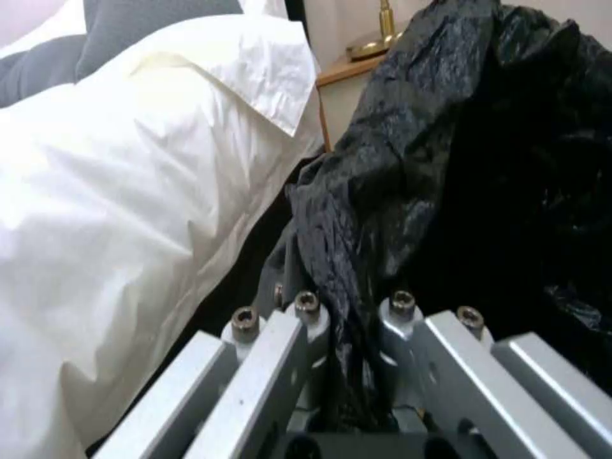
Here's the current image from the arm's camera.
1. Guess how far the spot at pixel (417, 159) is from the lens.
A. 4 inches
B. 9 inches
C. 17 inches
A
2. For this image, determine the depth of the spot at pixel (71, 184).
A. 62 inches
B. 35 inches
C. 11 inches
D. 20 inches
C
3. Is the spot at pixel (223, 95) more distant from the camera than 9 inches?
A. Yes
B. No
A
